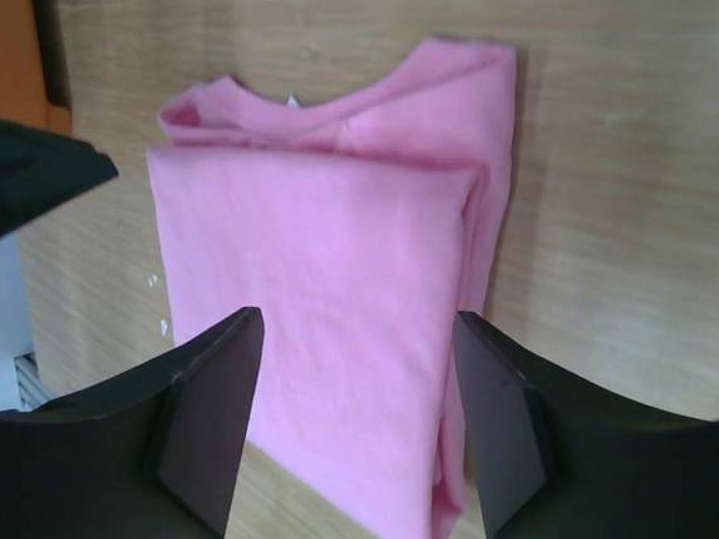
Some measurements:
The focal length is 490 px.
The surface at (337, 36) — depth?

Roughly 24.8 centimeters.

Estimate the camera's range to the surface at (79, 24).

Roughly 40.6 centimeters.

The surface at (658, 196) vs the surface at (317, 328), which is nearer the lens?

The surface at (658, 196).

